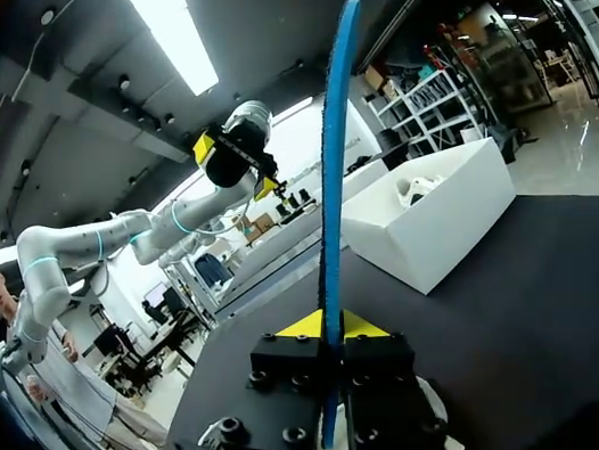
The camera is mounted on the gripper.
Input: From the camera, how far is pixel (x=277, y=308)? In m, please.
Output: 0.710 m
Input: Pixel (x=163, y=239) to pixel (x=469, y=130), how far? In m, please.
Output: 3.470 m
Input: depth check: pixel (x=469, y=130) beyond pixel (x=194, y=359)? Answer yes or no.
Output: no
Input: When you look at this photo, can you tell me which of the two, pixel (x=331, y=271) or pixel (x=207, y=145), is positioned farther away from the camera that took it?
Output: pixel (x=207, y=145)
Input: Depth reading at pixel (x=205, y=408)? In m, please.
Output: 0.402 m
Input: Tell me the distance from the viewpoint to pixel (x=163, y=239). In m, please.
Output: 0.628 m
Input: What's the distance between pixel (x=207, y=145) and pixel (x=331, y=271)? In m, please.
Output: 0.247 m
